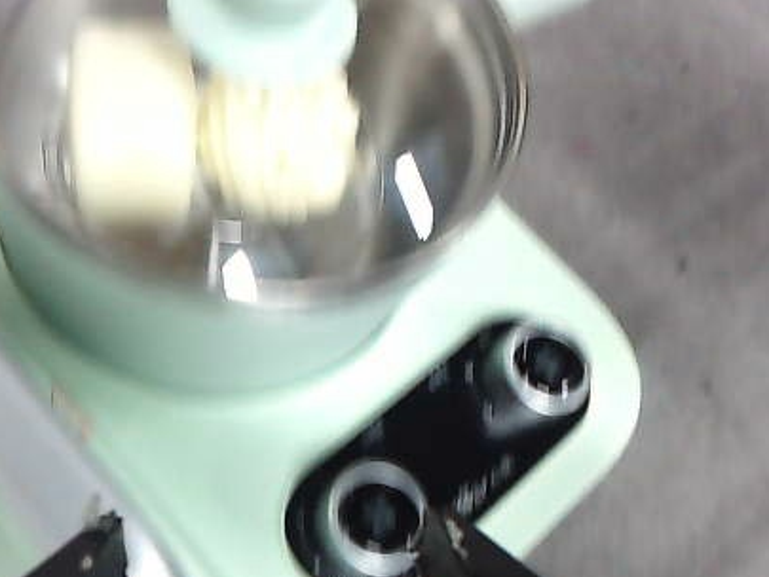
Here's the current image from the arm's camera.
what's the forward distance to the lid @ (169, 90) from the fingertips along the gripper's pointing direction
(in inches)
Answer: 6.1 inches.
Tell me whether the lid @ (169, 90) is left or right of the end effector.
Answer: Left.
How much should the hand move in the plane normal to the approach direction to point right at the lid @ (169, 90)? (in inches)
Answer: 1.3 inches to the left, 1.9 inches up.
